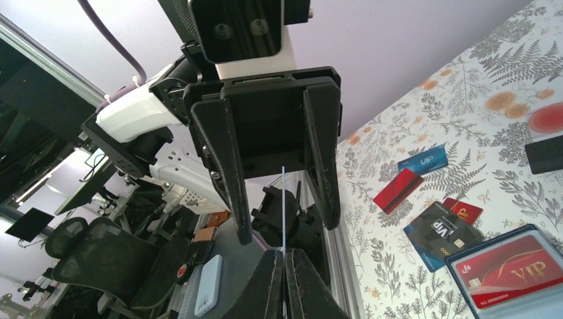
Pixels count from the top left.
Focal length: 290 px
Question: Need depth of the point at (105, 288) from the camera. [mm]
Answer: Around 1918 millimeters.

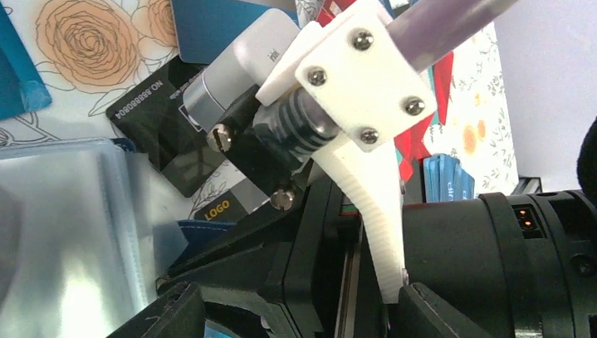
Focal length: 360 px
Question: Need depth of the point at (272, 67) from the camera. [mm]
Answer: Around 85 millimeters.

